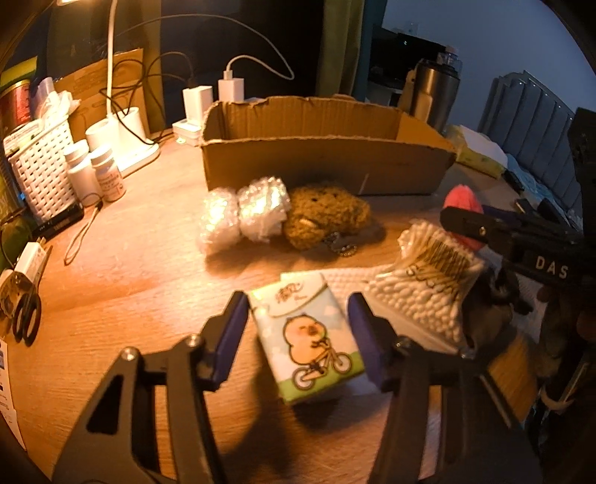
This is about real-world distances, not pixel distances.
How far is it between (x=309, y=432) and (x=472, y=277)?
0.453 ft

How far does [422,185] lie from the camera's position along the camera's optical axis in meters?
0.223

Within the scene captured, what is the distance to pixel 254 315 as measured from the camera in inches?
4.38

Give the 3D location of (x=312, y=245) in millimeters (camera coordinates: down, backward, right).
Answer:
(3, -172, 12)

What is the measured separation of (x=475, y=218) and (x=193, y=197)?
0.800 ft

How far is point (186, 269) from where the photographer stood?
15.7 centimetres

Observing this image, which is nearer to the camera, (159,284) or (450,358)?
(450,358)

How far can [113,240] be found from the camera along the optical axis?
166 mm

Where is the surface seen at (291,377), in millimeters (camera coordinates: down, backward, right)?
(62, -91, -2)

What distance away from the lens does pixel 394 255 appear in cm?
18.0

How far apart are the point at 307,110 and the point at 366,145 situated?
129mm

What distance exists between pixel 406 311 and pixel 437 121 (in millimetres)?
394

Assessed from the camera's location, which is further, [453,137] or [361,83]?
[361,83]

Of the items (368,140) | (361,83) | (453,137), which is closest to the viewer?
(368,140)

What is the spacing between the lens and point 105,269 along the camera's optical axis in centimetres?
14.4

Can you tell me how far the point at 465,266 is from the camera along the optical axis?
12.0cm

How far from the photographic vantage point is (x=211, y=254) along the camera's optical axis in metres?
0.167

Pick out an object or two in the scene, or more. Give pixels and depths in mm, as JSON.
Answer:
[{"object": "tissue pack", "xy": [307, 339], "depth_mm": 103}, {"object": "brown knitted toy", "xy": [324, 220], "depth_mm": 165}, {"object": "open cardboard box", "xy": [324, 149], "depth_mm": 170}]
